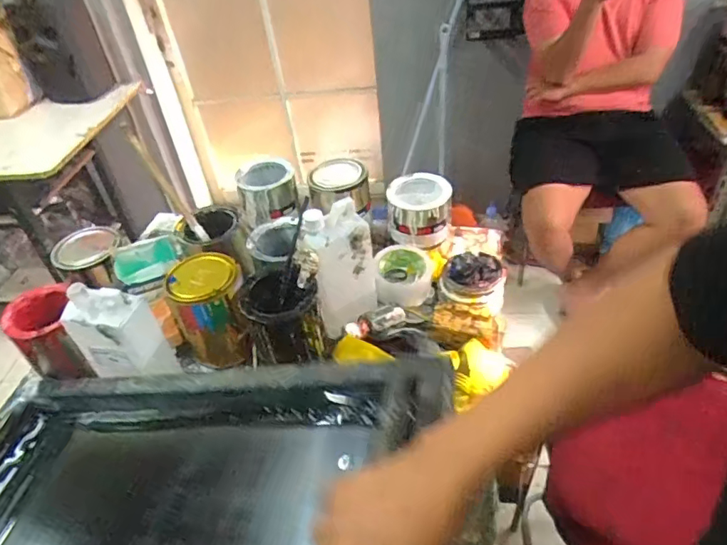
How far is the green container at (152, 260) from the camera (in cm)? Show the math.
Edges: (113, 269), (183, 252)
Actual size ≈ 11.4 cm
Apparent size = √((183 - 113)² + (269 - 252)²) = 72 px
Focal length ≈ 530 px
Distance = focal length · actual size / apparent size = 530 · 11.4 / 72 = 83.9 cm
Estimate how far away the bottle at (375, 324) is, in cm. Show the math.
Edges: (345, 333), (405, 311)
Actual size ≈ 9.9 cm
Apparent size = √((405 - 345)² + (333 - 311)²) = 64 px
Distance = focal length · actual size / apparent size = 530 · 9.9 / 64 = 82.0 cm
